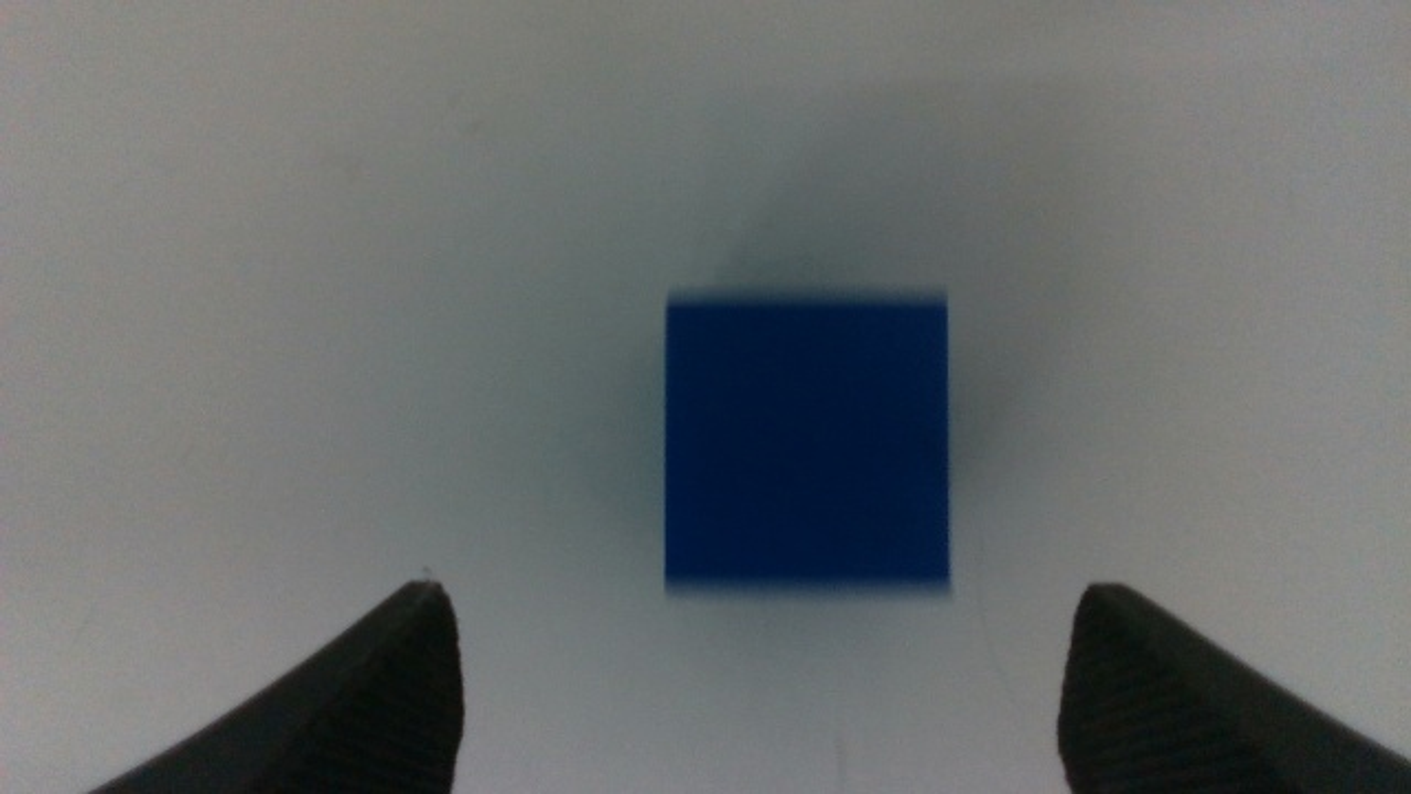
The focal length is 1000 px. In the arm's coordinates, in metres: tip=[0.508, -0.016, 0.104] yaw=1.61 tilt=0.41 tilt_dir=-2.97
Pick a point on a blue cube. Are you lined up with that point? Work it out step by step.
Blue cube: pixel (805, 444)
Where the gripper would land: (762, 595)
Error right in the image ≈ 0.007 m
Error up in the image ≈ 0.026 m
Image right, in the arm's axes = (cos(yaw), sin(yaw)) = (cos(1.61), sin(1.61)) = (-0.039, 0.999)
Image up, in the arm's axes = (-sin(yaw), cos(yaw)) = (-0.999, -0.039)
Move = error right × image right + error up × image up = 0.007 × (-0.039, 0.999) + 0.026 × (-0.999, -0.039) = (-0.026, 0.006) m
Target = tip + move = (0.508, -0.016) + (-0.026, 0.006) = (0.482, -0.010) m
Length of the move = √((-0.026)² + 0.006²) = 0.027 m
Lined up (within 0.02 m)? 0.027 ≥ 0.02, so no
